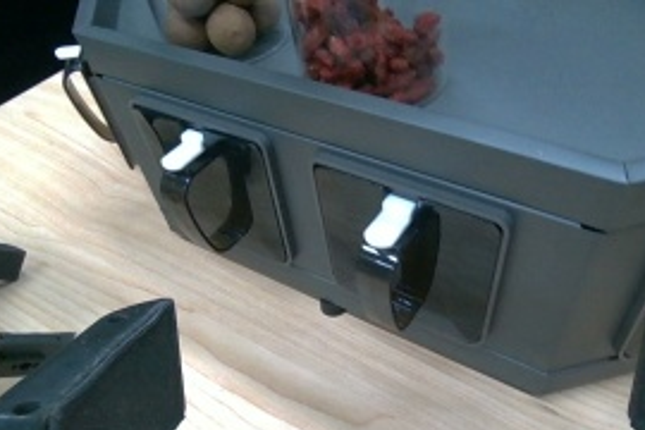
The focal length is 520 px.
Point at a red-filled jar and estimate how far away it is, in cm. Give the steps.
Position in the image: (369, 41)
Endpoints: (299, 51), (440, 51)
Span in pixels = 440 − 299 = 141 px
Actual span ≈ 5.5 cm
Distance from the camera = focal length × actual span ÷ span in pixels = 520 × 5.5 ÷ 141 = 20.3 cm
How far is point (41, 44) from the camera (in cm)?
112.0
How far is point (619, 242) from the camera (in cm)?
17.0
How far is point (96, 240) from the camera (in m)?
0.359
